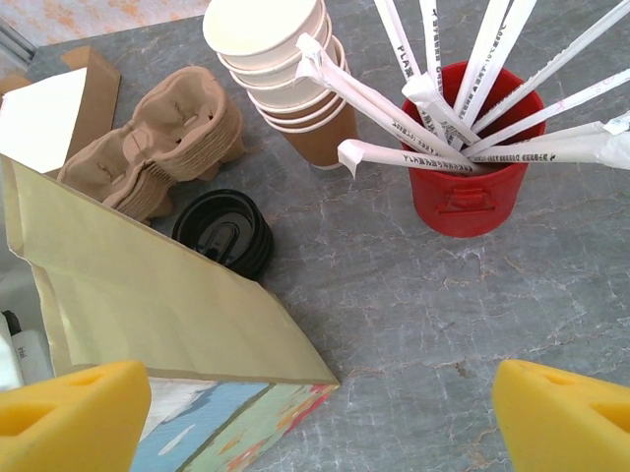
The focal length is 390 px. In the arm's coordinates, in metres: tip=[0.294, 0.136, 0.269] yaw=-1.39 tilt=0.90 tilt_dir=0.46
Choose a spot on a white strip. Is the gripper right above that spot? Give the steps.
White strip: at (549, 68)
Going straight down, the gripper lands at: (418, 389)
Offset right in the picture ≈ 0.109 m
Offset up in the picture ≈ 0.180 m
Picture right, in the arm's axes = (cos(yaw), sin(yaw)) = (cos(-1.39), sin(-1.39)) = (0.180, -0.984)
Picture up, in the arm's axes = (-sin(yaw), cos(yaw)) = (0.984, 0.180)
Move = offset right × picture right + offset up × picture up = 0.109 × (0.180, -0.984) + 0.180 × (0.984, 0.180) = (0.197, -0.075) m
Target = tip + move = (0.294, 0.136) + (0.197, -0.075) = (0.491, 0.061) m
Length of the move = √(0.197² + (-0.075)²) = 0.211 m
Lined up (within 0.02 m)? 0.211 ≥ 0.02, so no
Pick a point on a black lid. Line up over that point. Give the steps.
Black lid: at (221, 225)
Going straight down, the gripper lands at: (418, 389)
Offset right in the picture ≈ -0.174 m
Offset up in the picture ≈ 0.152 m
Picture right, in the arm's axes = (cos(yaw), sin(yaw)) = (cos(-1.39), sin(-1.39)) = (0.180, -0.984)
Picture up, in the arm's axes = (-sin(yaw), cos(yaw)) = (0.984, 0.180)
Move = offset right × picture right + offset up × picture up = -0.174 × (0.180, -0.984) + 0.152 × (0.984, 0.180) = (0.118, 0.199) m
Target = tip + move = (0.294, 0.136) + (0.118, 0.199) = (0.412, 0.335) m
Length of the move = √(0.118² + 0.199²) = 0.231 m
Lined up before the move (within 0.02 m)? 0.231 ≥ 0.02, so no
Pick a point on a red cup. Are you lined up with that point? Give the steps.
Red cup: at (460, 206)
Going straight down, the gripper lands at: (418, 389)
Offset right in the picture ≈ 0.049 m
Offset up in the picture ≈ 0.122 m
Picture right, in the arm's axes = (cos(yaw), sin(yaw)) = (cos(-1.39), sin(-1.39)) = (0.180, -0.984)
Picture up, in the arm's axes = (-sin(yaw), cos(yaw)) = (0.984, 0.180)
Move = offset right × picture right + offset up × picture up = 0.049 × (0.180, -0.984) + 0.122 × (0.984, 0.180) = (0.129, -0.026) m
Target = tip + move = (0.294, 0.136) + (0.129, -0.026) = (0.423, 0.110) m
Length of the move = √(0.129² + (-0.026)²) = 0.132 m
Lined up (within 0.02 m)? 0.132 ≥ 0.02, so no
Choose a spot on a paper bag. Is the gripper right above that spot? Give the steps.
Paper bag: at (125, 294)
Going straight down, the gripper lands at: (418, 389)
Offset right in the picture ≈ -0.091 m
Offset up in the picture ≈ 0.033 m
Picture right, in the arm's axes = (cos(yaw), sin(yaw)) = (cos(-1.39), sin(-1.39)) = (0.180, -0.984)
Picture up, in the arm's axes = (-sin(yaw), cos(yaw)) = (0.984, 0.180)
Move = offset right × picture right + offset up × picture up = -0.091 × (0.180, -0.984) + 0.033 × (0.984, 0.180) = (0.016, 0.095) m
Target = tip + move = (0.294, 0.136) + (0.016, 0.095) = (0.310, 0.231) m
Length of the move = √(0.016² + 0.095²) = 0.096 m
Lined up (within 0.02 m)? 0.096 ≥ 0.02, so no
